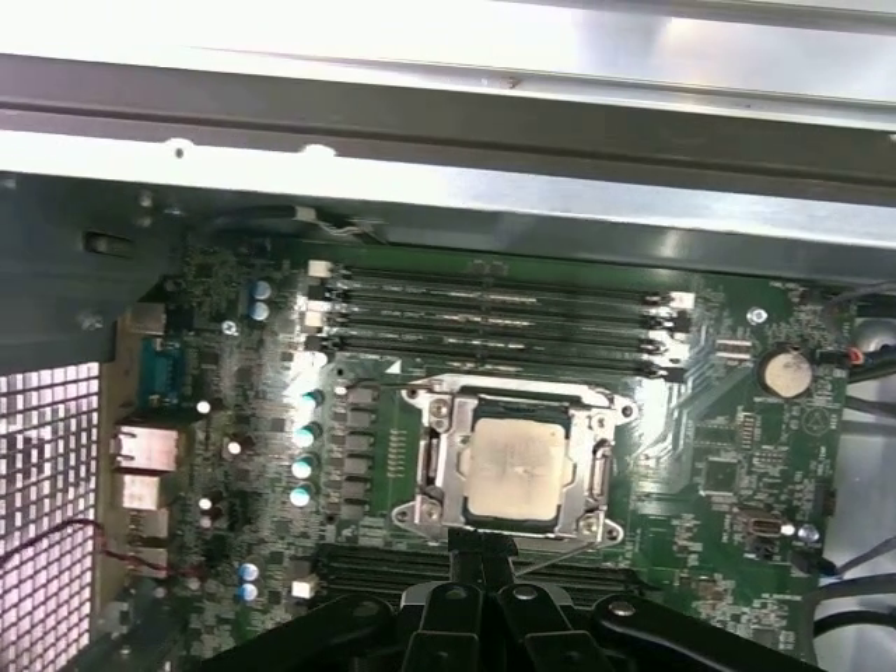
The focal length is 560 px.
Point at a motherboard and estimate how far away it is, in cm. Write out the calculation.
Location: (381, 398)
Endpoints: (178, 448), (836, 448)
Span in pixels = 836 - 178 = 658 px
True span ≈ 28.8 cm
Distance = focal length × true span / span in pixels = 560 × 28.8 / 658 = 24.5 cm
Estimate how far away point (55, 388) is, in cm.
18.8
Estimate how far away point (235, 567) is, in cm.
25.3
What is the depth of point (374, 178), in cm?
9.3
